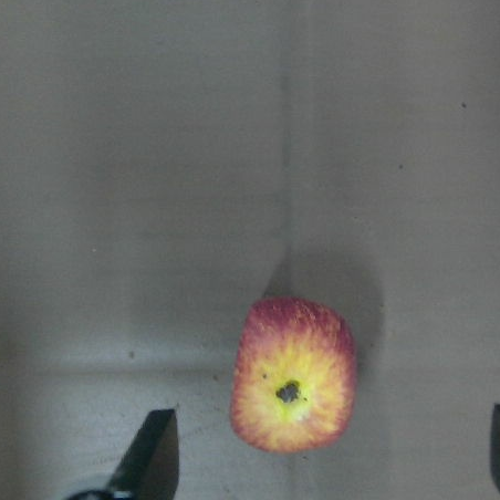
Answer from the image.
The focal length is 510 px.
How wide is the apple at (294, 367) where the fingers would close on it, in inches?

2.0

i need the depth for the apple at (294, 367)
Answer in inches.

8.5

